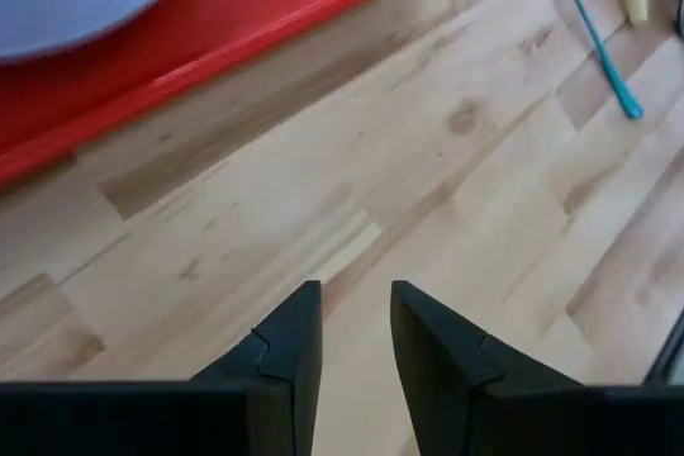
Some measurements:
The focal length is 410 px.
> Along the gripper's pointing direction, how far is the fingertip plane from the red tray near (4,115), in meters? No need to be exact.
0.09 m.
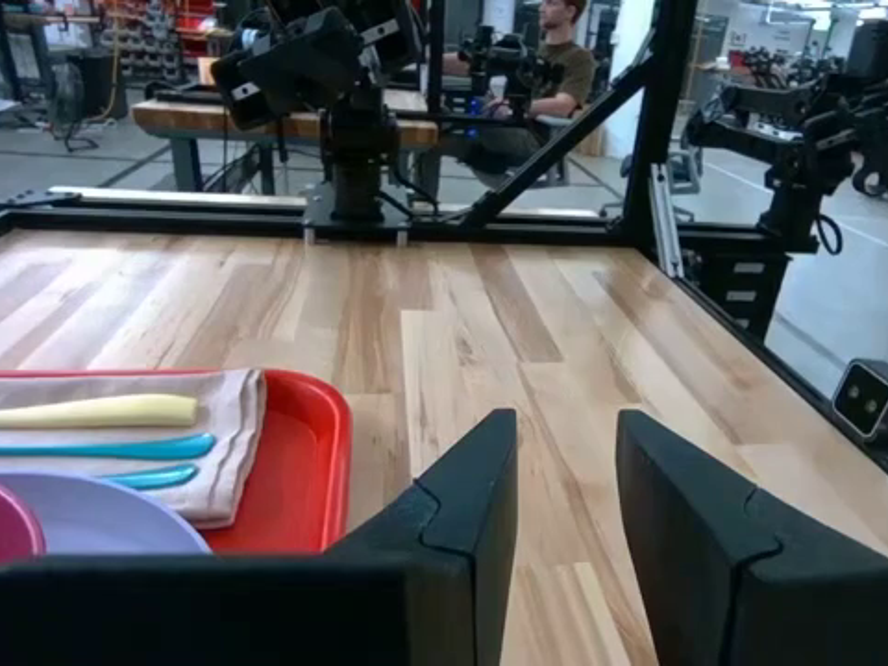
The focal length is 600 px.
> Along the gripper's pointing direction, how far is the fingertip plane from the lavender plate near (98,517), in meters? No need to be exact.
0.13 m.
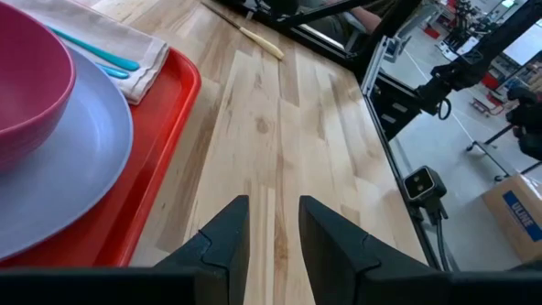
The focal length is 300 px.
> Along the gripper's pointing direction, how far is the fingertip plane from the pink bowl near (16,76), in meters? No need to be exact.
0.15 m.
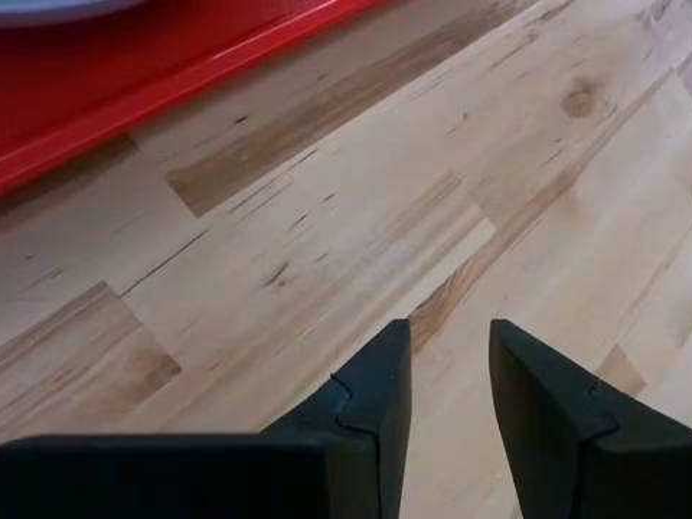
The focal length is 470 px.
> Along the gripper's pointing direction, how far is the fingertip plane from the red tray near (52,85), in meters? No need to be exact.
0.09 m.
